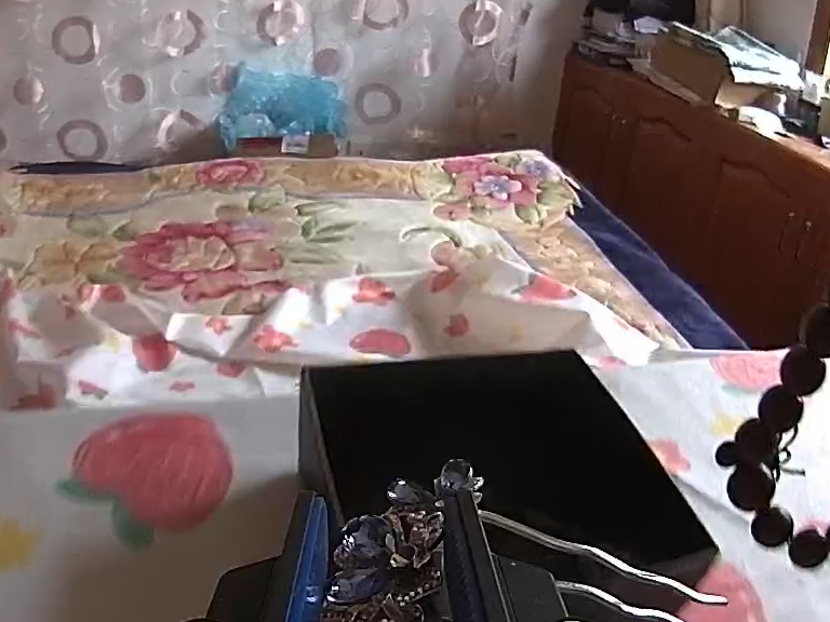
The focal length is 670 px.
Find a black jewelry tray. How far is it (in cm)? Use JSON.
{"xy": [559, 457], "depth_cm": 29.5}
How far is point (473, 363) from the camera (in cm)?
28.6
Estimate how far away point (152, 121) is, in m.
1.866
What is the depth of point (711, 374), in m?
0.397
